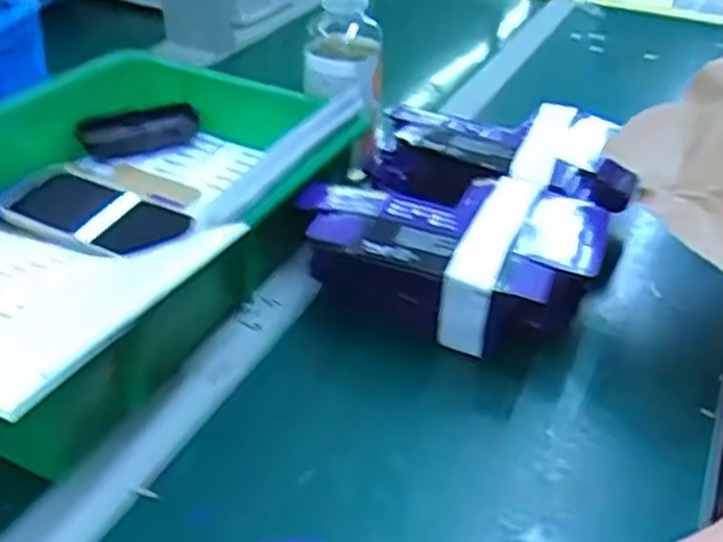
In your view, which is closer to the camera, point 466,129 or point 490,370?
point 490,370

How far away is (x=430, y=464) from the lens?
19.50 inches

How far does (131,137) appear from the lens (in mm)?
750

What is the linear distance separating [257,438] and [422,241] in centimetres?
17.7

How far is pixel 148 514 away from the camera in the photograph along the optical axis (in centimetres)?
46.3

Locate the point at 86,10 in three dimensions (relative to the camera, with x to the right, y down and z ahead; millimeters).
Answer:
(-411, -389, 1218)

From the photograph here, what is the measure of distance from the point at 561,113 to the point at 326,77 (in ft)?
0.71

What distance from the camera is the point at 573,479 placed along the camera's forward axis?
1.604 feet

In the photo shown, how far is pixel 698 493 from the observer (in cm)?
50.1

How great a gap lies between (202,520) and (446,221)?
26.0cm

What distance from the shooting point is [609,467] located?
50.6 cm

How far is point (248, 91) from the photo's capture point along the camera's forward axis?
75.7 cm

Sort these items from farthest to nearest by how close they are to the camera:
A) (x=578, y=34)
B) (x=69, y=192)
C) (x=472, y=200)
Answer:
(x=578, y=34) > (x=69, y=192) > (x=472, y=200)

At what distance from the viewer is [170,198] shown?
686 millimetres

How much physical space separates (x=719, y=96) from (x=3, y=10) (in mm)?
618

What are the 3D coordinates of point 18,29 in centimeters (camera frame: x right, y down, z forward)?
(-31.9, -22.5, 75.7)

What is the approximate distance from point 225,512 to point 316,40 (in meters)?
0.45

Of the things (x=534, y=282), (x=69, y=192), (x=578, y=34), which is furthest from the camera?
(x=578, y=34)

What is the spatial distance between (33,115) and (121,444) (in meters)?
0.35

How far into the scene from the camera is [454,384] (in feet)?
1.80

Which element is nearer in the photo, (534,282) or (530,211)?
(534,282)

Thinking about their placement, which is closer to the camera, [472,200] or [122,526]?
[122,526]

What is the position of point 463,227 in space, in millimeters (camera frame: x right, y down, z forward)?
(72, -30, 572)
